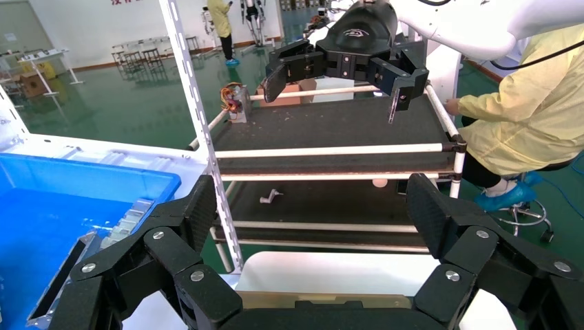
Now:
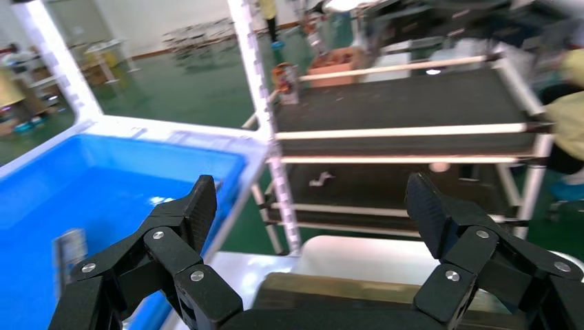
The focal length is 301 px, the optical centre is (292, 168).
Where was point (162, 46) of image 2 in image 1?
[111, 58]
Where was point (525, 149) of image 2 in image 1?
[445, 166]
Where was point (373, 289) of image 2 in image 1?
[309, 300]
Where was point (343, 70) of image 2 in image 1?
[292, 91]
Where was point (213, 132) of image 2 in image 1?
[152, 152]
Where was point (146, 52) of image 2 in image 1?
[92, 64]
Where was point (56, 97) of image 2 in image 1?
out of view
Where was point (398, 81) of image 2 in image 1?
[341, 103]
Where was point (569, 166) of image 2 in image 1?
[487, 180]
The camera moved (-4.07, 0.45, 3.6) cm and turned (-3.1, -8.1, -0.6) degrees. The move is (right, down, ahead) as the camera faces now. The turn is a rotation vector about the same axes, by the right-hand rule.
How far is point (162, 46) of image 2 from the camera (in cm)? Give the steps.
In image 1: (111, 58)
Lens distortion: small
With the camera's turn undone = (111, 58) rotated by (3.1, 8.1, 0.6) degrees = (163, 46)
Disparity in x = 163 - 162 = 1 px, too small to triangulate
Depth by eye ≈ 612.1 cm
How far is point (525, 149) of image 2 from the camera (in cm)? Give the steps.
In image 1: (445, 166)
Lens distortion: small
With the camera's turn undone = (445, 166) rotated by (3.1, 8.1, 0.6) degrees = (504, 151)
Disparity in x = 504 - 525 = -21 px
Pixels from centre = 504 - 292 = 212 px
Depth = (focal length * move right - pixels from centre * move ahead) / disparity = (301 * (-4.07) - 212 * 3.6) / (-21) = (-1225.07 - 763.2) / (-21) = -1988.27 / (-21) = 94.7 cm
